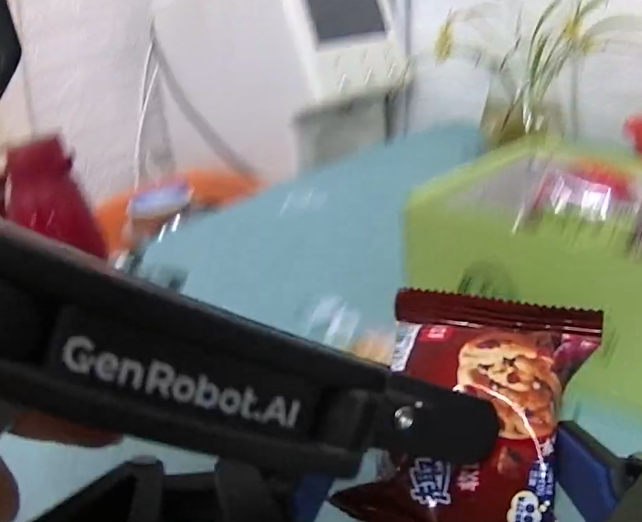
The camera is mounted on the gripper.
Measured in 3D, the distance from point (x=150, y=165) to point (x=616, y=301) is 1.042 m.
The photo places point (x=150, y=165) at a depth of 1.091 m.
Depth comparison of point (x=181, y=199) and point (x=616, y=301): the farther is point (x=181, y=199).
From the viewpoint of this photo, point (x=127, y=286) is 0.061 m away.
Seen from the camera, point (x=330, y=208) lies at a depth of 0.524 m.
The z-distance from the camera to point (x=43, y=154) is 0.552 m.
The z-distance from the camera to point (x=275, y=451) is 0.071 m.
